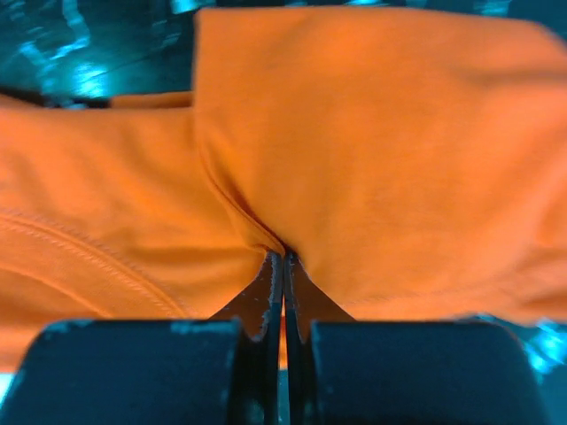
1. In this photo, does pixel [230, 173] lie less than 6 cm from the point the shot was taken from? (Y/N)
N
2. Estimate the camera's range to pixel [532, 243]. Measure in centimeters. Leave out the unit.
16.1
3. Need depth of pixel [380, 135] from the camera. Measure in centimeters. Leave out the unit.
13.7
4. i need the depth for pixel [441, 148]
Measure in centimeters. Leave out the unit.
13.9
5. Tell me the distance from the viewpoint to pixel [257, 247]. Measure in centimeters. Leave out the unit.
14.6
